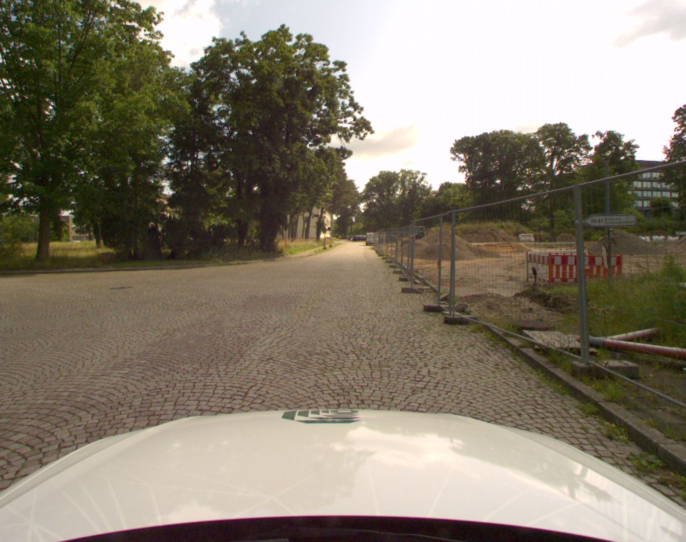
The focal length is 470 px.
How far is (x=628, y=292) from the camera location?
7662mm

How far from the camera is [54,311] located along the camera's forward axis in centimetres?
1008

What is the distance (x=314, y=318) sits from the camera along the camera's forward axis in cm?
863

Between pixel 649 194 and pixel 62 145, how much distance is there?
25509mm

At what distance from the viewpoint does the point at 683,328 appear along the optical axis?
215 inches

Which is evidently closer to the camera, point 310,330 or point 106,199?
point 310,330

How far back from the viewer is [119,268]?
24.8 meters

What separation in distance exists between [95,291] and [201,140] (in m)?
21.0

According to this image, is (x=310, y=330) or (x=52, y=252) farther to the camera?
(x=52, y=252)

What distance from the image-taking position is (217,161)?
108ft

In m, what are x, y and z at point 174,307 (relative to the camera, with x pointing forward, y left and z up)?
(10.03, 3.71, -0.78)

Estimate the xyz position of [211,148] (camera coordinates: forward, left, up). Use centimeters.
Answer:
(3250, 963, 874)

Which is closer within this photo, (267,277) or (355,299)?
(355,299)

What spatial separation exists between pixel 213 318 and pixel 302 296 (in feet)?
10.6

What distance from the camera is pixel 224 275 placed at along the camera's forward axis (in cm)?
1847

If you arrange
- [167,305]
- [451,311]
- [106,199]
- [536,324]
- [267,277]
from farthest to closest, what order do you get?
[106,199], [267,277], [167,305], [451,311], [536,324]

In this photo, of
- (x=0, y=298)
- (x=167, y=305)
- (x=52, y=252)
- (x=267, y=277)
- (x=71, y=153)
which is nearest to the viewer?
(x=167, y=305)

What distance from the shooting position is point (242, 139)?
3121 cm

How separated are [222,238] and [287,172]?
22.9 ft

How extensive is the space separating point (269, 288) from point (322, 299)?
2.84m

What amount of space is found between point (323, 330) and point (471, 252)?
32057 mm

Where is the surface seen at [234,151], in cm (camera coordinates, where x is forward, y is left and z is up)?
(3001, 730, 781)

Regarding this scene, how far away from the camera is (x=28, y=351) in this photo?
249 inches
